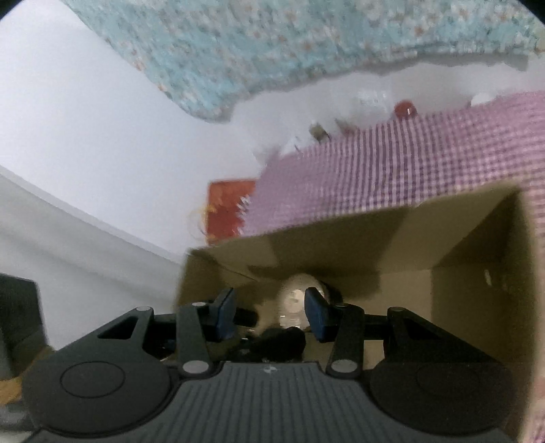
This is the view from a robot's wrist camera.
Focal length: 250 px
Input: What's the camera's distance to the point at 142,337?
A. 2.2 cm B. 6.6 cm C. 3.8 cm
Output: B
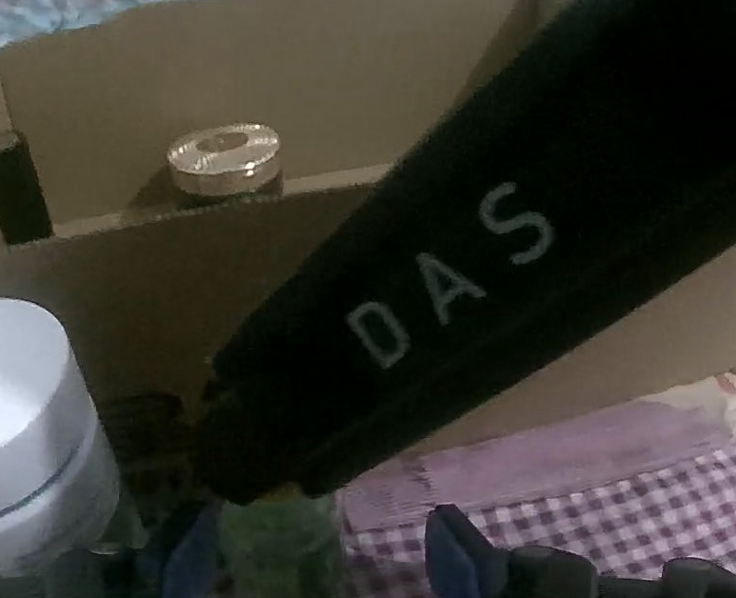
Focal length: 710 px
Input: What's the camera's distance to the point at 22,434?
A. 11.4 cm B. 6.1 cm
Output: A
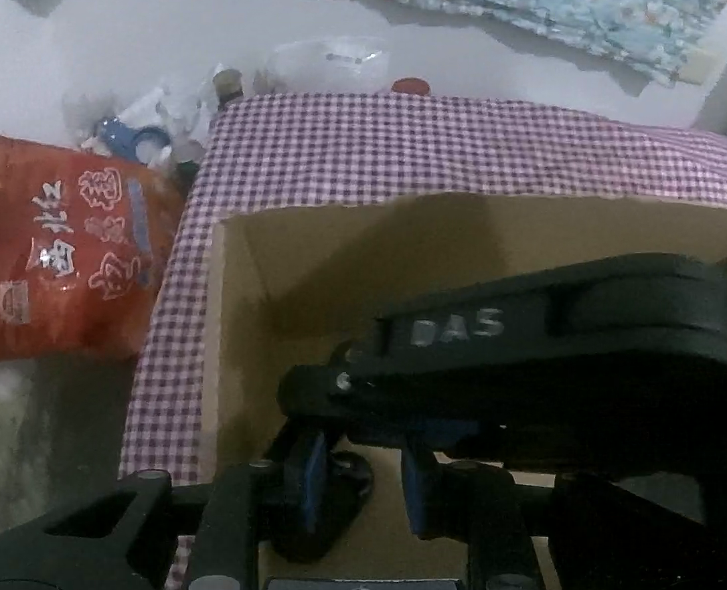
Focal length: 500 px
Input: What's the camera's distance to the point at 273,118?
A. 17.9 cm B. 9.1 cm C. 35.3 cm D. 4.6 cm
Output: C
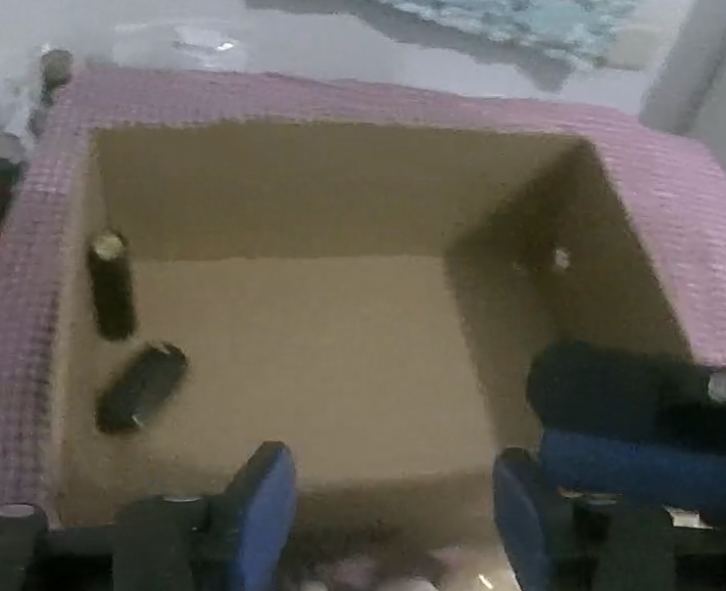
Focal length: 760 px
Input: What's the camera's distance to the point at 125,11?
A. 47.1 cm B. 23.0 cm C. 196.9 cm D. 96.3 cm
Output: D
